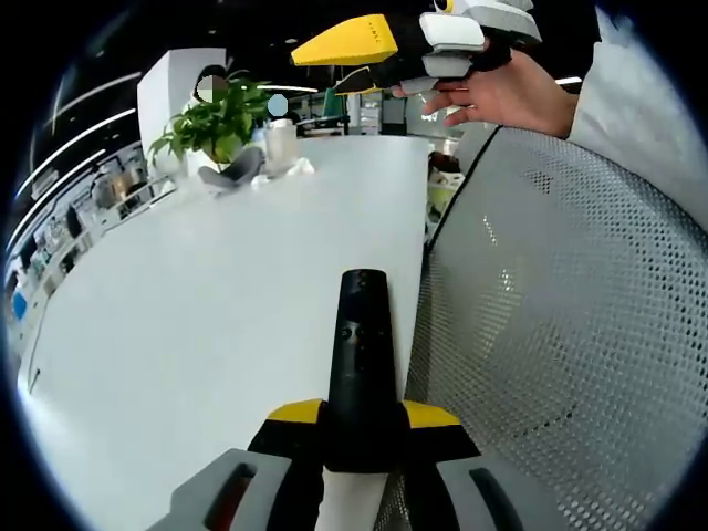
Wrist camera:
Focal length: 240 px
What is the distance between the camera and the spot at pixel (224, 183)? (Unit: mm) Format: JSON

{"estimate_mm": 416}

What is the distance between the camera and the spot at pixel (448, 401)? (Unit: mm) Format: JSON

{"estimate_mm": 138}

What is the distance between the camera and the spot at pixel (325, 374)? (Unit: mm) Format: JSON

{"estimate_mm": 141}

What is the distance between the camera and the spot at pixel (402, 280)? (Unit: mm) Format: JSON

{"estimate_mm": 209}

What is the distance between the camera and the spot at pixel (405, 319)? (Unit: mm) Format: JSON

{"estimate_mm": 175}

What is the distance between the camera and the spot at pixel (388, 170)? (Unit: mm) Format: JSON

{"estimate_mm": 504}

